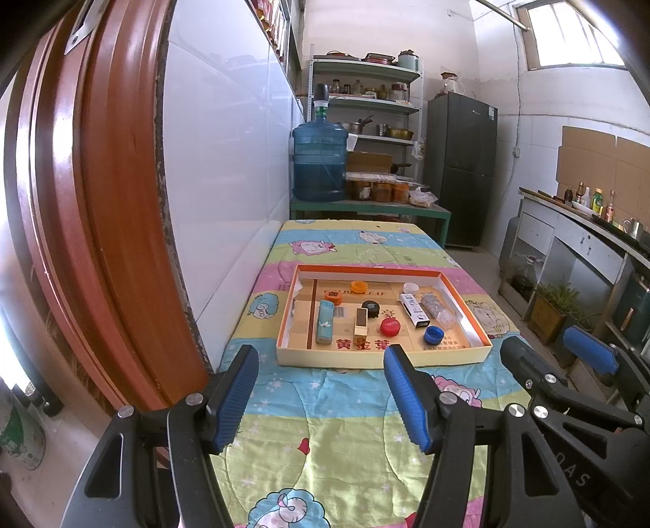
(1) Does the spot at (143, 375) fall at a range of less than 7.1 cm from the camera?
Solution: No.
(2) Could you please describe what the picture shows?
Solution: The picture shows a kitchen with a table covered in a colourful cartoon-patterned cloth, on which a shallow box holds assorted small items, with black gripper jaws in the foreground and shelves and a dark refrigerator behind.
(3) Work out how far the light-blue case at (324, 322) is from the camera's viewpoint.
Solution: Along the camera's viewing axis, the light-blue case at (324, 322) is 35.7 cm out.
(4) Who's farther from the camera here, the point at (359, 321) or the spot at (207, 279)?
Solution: Comparing the spot at (207, 279) and the point at (359, 321), the more distant object is the point at (359, 321).
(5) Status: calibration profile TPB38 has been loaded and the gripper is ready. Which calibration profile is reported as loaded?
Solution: The loaded calibration profile is TPB38.
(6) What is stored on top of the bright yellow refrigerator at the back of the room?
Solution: The refrigerator is dark grey or black rather than bright yellow, and a glass jar stands on top of it.
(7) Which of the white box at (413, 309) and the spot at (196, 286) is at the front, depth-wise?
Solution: Of the two, the white box at (413, 309) and the spot at (196, 286), the one nearest the camera is the spot at (196, 286).
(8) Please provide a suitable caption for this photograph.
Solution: A robotic gripper faces a shallow box of small objects on a table in a kitchen.
